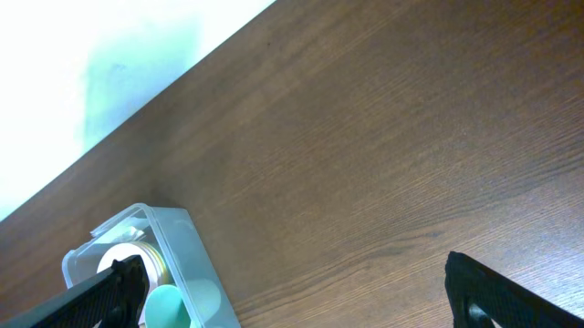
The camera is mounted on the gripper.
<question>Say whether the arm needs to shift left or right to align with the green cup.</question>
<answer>left</answer>
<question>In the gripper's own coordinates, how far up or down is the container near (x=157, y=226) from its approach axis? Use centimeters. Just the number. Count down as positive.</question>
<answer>17.1</answer>
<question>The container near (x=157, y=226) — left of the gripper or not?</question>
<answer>yes</answer>
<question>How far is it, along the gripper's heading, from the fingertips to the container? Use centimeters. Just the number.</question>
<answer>25.2</answer>
